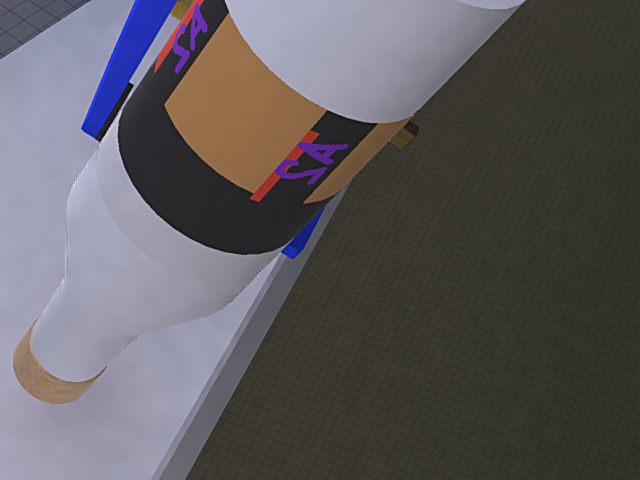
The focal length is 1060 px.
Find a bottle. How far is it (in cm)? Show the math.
Location: (233, 161)
Endpoints: (148, 70), (305, 224)
Apparent size = sqrt((305 - 148)^2 + (224 - 70)^2) = 220 px
True size ≈ 5.7 cm
Distance = focal length * true size / apparent size = 1060 * 5.7 / 220 = 27.5 cm
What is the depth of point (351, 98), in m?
0.236
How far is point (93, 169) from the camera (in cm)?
29.6
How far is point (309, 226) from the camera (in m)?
0.322
